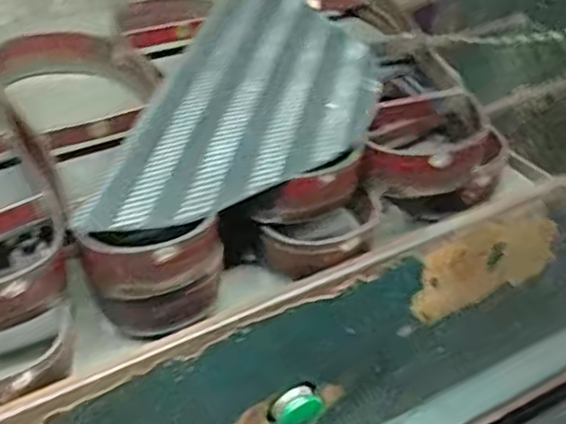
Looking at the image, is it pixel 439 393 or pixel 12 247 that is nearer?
pixel 12 247

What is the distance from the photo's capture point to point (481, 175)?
0.54 m

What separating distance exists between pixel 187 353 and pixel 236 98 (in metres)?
0.19

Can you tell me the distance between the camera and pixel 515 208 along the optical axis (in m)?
0.52

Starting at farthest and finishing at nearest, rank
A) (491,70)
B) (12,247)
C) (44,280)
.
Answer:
1. (491,70)
2. (12,247)
3. (44,280)

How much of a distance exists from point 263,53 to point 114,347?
10.22 inches

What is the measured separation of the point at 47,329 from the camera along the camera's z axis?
40.2 centimetres

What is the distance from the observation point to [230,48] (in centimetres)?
55.4

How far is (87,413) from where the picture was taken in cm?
40.5

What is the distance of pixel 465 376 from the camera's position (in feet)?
2.10

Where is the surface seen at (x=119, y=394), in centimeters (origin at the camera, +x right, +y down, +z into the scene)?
(-9.9, 11.0, 41.3)

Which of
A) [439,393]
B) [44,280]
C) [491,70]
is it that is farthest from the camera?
[491,70]

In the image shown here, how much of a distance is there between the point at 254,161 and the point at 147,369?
14.7 centimetres

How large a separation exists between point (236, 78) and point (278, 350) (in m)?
0.20

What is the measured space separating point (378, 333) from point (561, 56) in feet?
1.55

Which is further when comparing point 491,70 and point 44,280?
point 491,70

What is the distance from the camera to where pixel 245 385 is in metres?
0.48

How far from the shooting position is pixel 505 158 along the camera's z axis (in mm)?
580

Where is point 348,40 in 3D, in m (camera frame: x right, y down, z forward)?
(0.052, -0.144, 0.583)

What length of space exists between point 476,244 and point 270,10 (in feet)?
0.86

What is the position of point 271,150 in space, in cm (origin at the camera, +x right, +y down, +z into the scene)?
(-1.0, -4.2, 46.4)

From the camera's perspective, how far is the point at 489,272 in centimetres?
57.5
